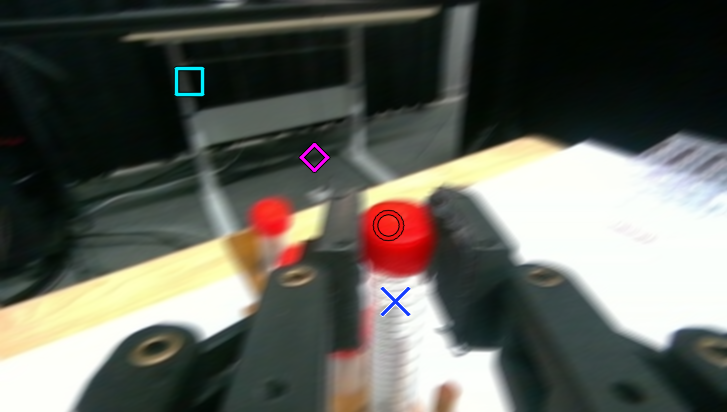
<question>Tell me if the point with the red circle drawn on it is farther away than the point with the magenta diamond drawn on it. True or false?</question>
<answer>false</answer>
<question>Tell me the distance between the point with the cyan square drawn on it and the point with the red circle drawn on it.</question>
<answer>1953mm</answer>
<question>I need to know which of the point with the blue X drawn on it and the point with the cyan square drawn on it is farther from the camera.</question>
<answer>the point with the cyan square drawn on it</answer>
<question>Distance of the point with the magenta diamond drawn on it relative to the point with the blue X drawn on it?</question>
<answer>1975mm</answer>
